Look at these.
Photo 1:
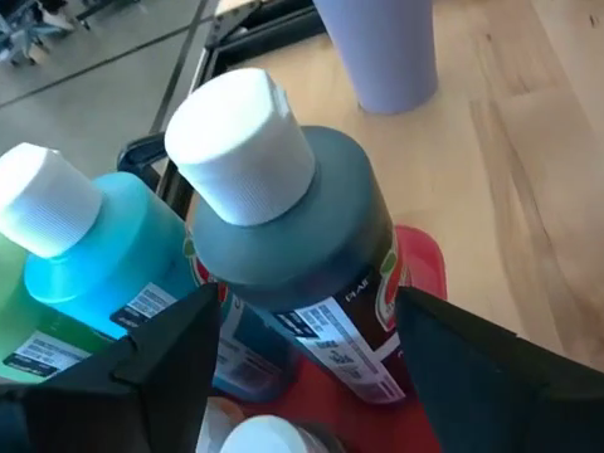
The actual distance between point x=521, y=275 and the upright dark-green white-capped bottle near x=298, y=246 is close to 16.1 cm.
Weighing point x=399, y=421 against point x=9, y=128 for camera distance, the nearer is point x=399, y=421.
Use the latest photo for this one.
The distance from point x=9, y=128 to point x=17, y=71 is 100.4 cm.
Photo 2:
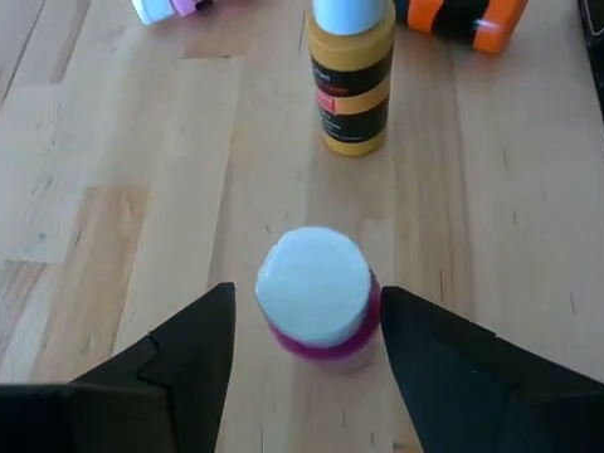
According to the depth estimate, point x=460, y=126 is 21.7 cm from the camera.
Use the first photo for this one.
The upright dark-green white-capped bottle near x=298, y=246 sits 9.0 cm from the camera.
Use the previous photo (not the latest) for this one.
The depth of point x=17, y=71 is 350.0 cm.
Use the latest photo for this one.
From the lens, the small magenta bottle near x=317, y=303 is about 9.4 cm away.
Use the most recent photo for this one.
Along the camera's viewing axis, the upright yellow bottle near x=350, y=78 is 16.5 cm out.
